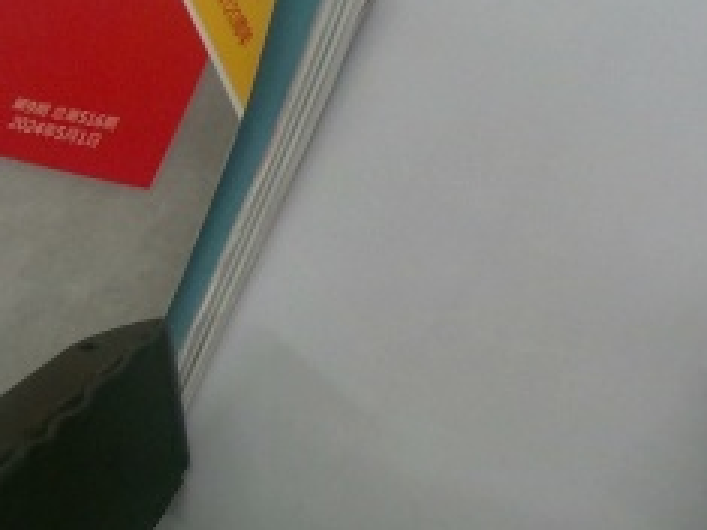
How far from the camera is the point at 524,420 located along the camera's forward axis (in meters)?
0.095

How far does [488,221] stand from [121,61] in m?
0.075

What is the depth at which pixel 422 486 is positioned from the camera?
0.301ft

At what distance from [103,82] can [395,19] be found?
56 millimetres

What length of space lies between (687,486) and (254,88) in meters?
0.100

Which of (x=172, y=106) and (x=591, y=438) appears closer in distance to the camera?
(x=591, y=438)

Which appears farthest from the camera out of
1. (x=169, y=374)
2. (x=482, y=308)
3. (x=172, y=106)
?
(x=172, y=106)

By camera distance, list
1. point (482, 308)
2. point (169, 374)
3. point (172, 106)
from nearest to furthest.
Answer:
1. point (169, 374)
2. point (482, 308)
3. point (172, 106)

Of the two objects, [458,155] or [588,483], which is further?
[458,155]

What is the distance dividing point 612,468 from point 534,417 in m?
0.014

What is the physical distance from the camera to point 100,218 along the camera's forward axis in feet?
0.378

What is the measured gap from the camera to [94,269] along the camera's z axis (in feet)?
0.364

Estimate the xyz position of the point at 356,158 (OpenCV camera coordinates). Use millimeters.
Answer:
(1, -19, 118)

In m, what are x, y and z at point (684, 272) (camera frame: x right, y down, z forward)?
(0.055, 0.001, 0.103)

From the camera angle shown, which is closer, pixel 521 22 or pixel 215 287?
pixel 215 287

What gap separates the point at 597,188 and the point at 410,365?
4.6cm

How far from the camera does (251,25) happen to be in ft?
0.426

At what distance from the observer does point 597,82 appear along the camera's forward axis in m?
0.122

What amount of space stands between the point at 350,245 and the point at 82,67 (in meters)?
0.063

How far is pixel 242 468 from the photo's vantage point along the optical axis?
0.096 m

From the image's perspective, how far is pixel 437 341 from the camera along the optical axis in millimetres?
101

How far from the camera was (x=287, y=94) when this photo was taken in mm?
126

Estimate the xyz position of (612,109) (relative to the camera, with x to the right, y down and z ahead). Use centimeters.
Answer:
(4.9, -2.9, 11.9)
